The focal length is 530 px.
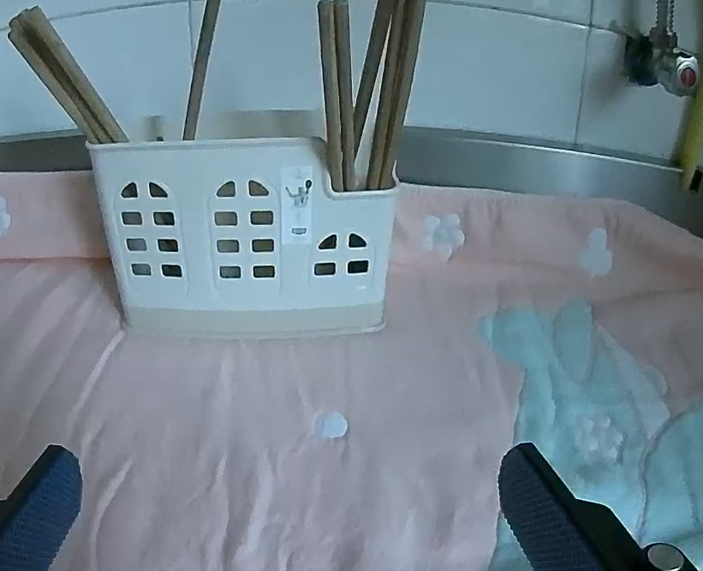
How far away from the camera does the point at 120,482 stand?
248 mm

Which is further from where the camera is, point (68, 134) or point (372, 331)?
point (68, 134)

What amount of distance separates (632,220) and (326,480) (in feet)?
1.15

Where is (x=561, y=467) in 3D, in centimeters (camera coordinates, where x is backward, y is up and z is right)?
(-27.5, -10.3, 12.4)

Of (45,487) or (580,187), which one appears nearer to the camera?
(45,487)

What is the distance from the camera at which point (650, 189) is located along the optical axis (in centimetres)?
42.2

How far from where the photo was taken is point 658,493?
0.26 meters

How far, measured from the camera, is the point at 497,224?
431 mm

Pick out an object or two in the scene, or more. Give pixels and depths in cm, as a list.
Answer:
- cream utensil holder (250, 244): 32.7 cm
- pink towel (254, 492): 25.4 cm

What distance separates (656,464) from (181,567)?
28.0 centimetres

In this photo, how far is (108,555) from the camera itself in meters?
0.21

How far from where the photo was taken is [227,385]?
0.32m

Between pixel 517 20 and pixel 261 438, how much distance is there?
0.37 metres

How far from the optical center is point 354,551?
0.23 metres

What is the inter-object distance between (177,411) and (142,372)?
0.05m

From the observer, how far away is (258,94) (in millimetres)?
415

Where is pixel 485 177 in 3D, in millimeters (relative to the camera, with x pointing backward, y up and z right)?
(-424, 89, 112)

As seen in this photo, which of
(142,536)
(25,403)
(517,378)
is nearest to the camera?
(142,536)
